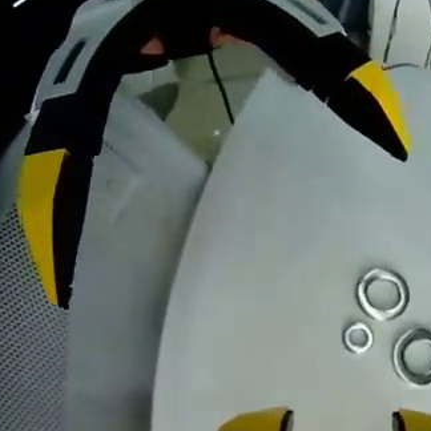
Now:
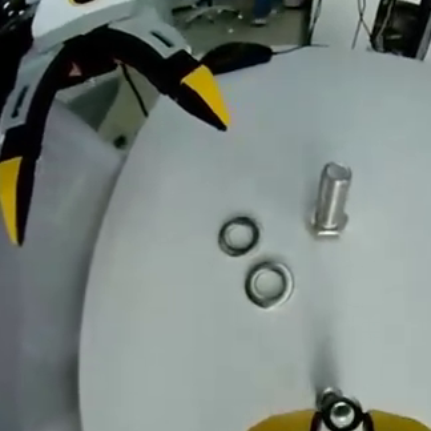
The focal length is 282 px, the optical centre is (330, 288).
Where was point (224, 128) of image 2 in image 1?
[403, 156]
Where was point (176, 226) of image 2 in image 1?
[294, 270]
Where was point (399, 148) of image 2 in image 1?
out of view
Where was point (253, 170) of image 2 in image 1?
[388, 210]
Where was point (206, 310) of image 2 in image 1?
[342, 385]
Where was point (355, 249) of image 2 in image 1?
out of view
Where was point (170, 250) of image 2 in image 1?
[289, 302]
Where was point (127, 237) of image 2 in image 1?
[222, 275]
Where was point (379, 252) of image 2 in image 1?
out of view
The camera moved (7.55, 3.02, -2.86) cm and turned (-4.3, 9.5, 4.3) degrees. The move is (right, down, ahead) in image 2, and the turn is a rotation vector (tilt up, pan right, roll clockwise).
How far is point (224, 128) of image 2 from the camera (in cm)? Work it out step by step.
Match in image 1: (403, 156)
Lens distortion: too large to triangulate
Depth by eye: about 14.9 cm
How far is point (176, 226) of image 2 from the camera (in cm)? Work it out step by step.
Match in image 1: (294, 270)
Lens distortion: too large to triangulate
Depth by eye: about 21.2 cm
